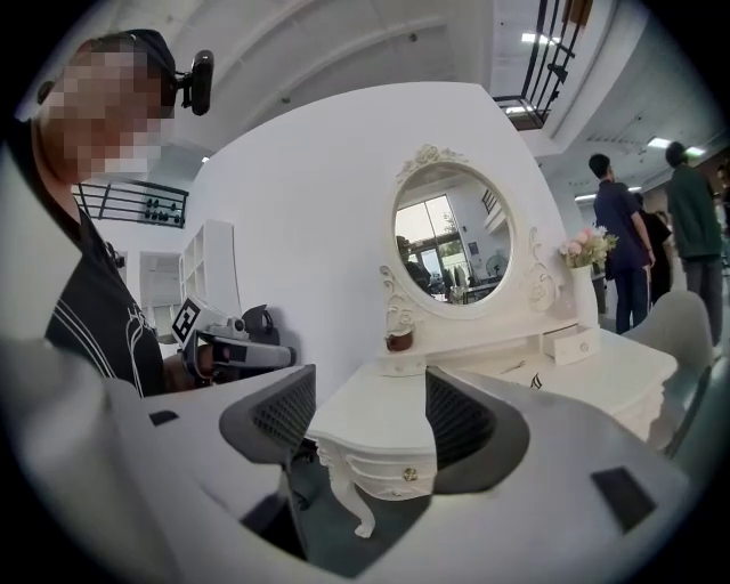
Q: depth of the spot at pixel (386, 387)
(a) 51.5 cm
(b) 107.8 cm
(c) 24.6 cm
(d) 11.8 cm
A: (a)
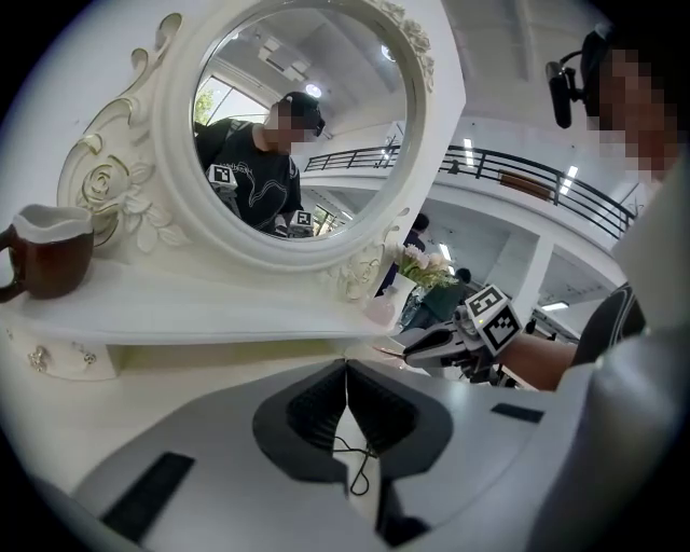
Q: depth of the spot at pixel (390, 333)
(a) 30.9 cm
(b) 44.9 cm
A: (b)
